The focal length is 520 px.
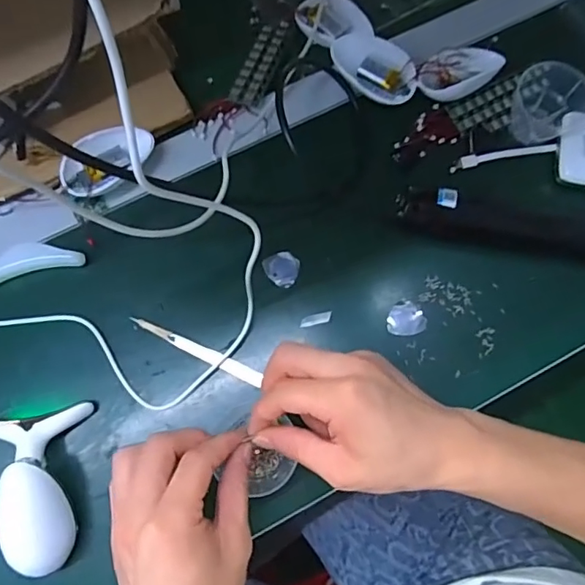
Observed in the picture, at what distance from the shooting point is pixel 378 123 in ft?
1.585

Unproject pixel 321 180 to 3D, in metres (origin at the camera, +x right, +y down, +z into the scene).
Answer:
(0.026, -0.102, 0.472)

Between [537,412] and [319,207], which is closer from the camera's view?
[319,207]

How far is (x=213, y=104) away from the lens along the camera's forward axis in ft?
1.613

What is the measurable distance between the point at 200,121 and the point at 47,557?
1.243 feet

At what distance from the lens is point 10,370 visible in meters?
0.427

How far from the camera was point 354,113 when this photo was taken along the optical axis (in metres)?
0.486

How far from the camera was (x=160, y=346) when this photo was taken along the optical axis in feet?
1.422

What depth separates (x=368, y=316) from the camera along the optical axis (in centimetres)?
44.5

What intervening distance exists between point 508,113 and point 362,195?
0.159 m

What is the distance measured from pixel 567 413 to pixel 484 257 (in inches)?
32.57

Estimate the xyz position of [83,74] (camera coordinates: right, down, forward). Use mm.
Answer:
(-193, -201, 479)

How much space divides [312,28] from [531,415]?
2.982ft

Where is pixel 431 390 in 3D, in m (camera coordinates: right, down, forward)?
(0.115, 0.081, 0.430)

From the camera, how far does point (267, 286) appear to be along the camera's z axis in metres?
0.450

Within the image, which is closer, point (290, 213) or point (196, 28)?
point (290, 213)

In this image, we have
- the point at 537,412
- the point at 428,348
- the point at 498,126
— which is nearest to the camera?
the point at 428,348

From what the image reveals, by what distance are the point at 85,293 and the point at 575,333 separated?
423 millimetres

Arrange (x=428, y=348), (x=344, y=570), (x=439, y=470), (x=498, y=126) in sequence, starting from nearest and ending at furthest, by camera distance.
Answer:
(x=439, y=470)
(x=428, y=348)
(x=498, y=126)
(x=344, y=570)

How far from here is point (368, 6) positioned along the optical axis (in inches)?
20.95

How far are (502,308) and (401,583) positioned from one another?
0.291 metres

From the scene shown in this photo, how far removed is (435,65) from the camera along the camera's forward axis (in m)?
0.478

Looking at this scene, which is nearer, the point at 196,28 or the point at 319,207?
the point at 319,207
